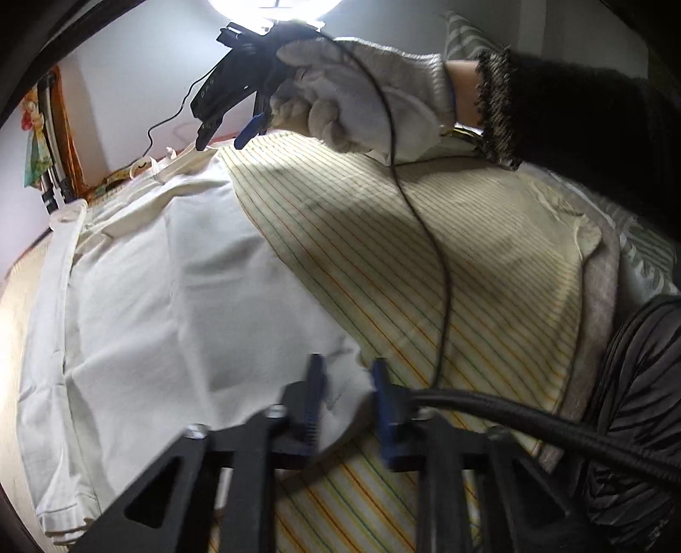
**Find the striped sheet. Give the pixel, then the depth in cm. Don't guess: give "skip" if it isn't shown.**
425,264, 20 cm

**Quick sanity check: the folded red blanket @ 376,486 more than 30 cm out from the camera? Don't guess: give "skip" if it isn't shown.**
skip

